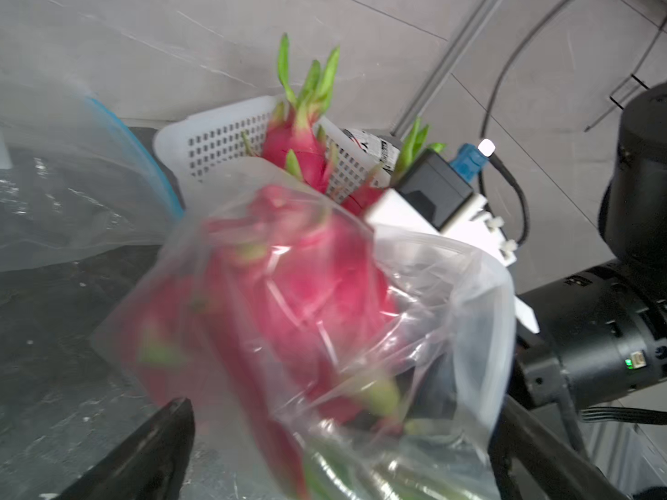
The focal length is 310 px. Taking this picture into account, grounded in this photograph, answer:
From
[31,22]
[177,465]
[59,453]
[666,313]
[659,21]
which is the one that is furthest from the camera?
[659,21]

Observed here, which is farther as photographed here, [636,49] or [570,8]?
[570,8]

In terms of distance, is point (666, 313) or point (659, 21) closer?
point (666, 313)

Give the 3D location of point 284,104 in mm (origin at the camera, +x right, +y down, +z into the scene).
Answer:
(-71, -200, 448)

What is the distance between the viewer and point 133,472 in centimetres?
7.3

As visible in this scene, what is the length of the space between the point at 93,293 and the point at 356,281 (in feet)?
1.030

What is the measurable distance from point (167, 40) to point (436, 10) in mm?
520

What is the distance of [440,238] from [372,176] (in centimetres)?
30.3

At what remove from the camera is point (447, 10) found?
0.633 m

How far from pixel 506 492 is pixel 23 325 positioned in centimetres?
36.7

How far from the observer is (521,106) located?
2.163 feet

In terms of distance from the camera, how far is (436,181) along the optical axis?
0.135m

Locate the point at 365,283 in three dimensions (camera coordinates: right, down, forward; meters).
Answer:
(0.012, 0.011, 0.114)

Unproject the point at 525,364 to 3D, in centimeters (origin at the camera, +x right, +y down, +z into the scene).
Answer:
(7.1, 3.9, 11.2)

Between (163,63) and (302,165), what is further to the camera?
(163,63)

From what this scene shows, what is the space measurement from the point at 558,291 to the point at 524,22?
720mm

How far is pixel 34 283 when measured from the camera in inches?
11.47

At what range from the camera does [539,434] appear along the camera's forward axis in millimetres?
76

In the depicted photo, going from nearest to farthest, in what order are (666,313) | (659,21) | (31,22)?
(666,313) < (31,22) < (659,21)

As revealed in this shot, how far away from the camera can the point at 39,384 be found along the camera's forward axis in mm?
257

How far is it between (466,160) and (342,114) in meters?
0.632

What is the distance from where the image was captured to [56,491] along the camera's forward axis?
231mm

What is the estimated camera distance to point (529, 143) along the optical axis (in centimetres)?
66.4
